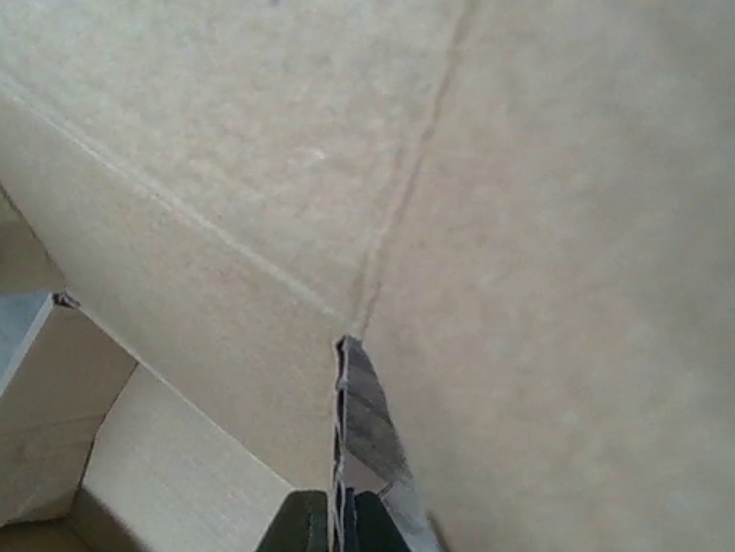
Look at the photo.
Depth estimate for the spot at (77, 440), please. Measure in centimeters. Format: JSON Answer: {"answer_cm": 23.2}
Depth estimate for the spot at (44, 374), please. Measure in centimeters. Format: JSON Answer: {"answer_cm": 19.8}
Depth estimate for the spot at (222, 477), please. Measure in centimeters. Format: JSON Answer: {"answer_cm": 22.0}
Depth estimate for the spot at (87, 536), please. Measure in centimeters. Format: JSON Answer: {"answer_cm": 24.3}
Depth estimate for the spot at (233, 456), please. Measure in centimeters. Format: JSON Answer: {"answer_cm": 21.8}
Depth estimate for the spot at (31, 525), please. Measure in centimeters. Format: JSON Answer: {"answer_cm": 23.3}
